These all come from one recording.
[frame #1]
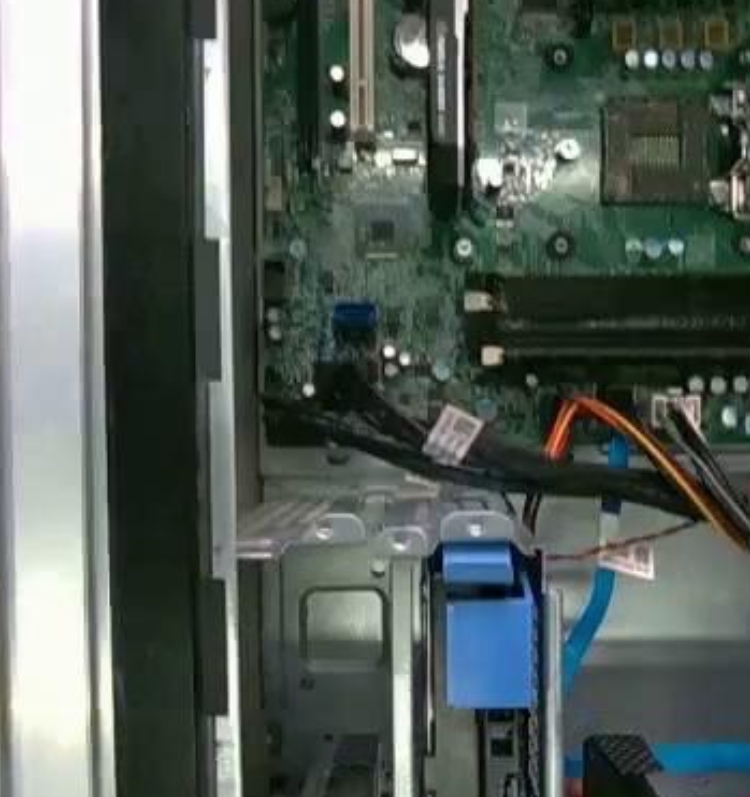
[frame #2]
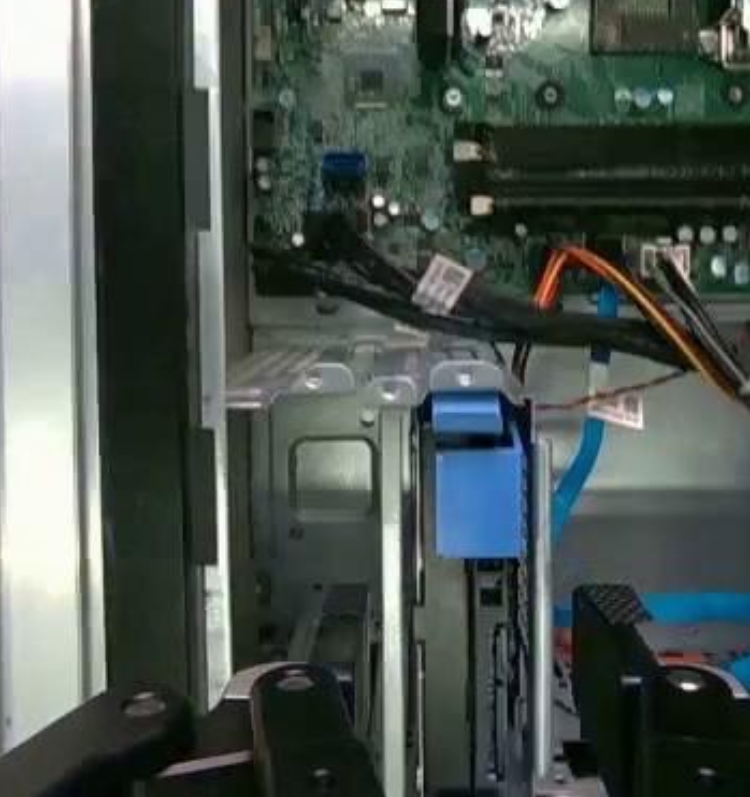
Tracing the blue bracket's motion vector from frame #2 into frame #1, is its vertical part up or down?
Down
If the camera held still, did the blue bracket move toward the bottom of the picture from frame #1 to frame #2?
No
